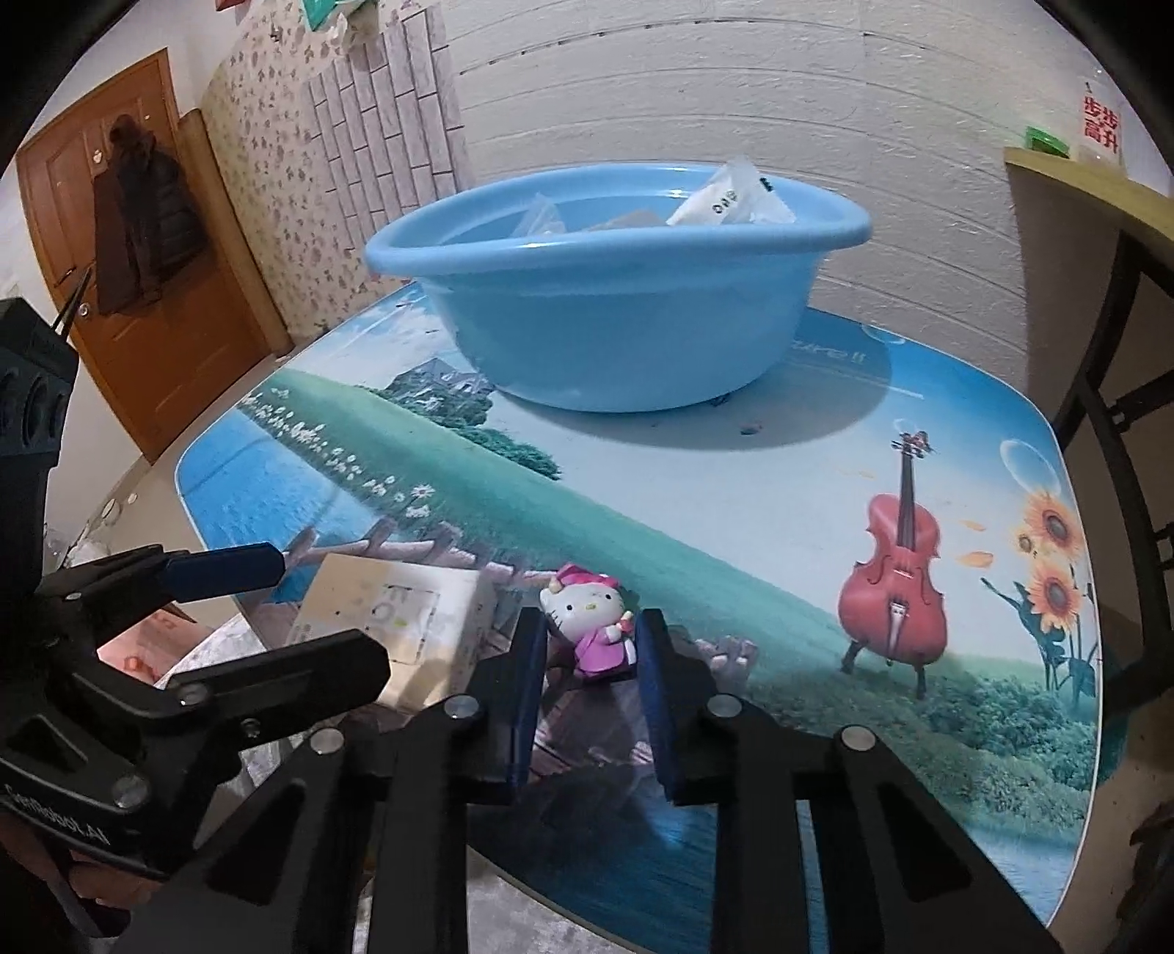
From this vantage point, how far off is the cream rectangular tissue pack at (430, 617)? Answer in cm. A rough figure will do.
12 centimeters.
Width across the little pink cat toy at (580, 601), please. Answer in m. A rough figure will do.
0.02 meters.
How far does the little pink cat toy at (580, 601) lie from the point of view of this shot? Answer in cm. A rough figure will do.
12 centimeters.
